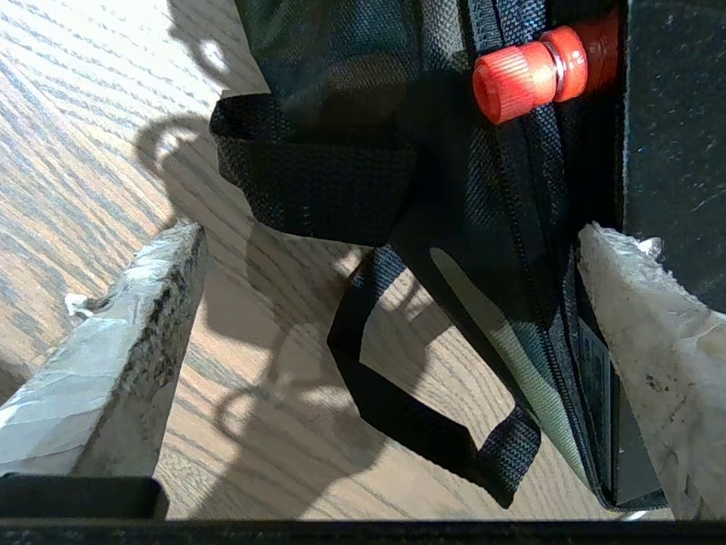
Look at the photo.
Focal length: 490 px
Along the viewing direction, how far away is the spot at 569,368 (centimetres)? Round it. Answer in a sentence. The spot at 569,368 is at a depth of 15 centimetres.
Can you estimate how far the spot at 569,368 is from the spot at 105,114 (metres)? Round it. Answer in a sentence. The 3D distance between the spot at 105,114 and the spot at 569,368 comes to 0.22 metres.
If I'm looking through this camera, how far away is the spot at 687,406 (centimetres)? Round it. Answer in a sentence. The spot at 687,406 sits 8 centimetres from the camera.
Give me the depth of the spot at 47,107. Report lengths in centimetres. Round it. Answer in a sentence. The distance between the lens and the spot at 47,107 is 22 centimetres.
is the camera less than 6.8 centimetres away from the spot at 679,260 No.
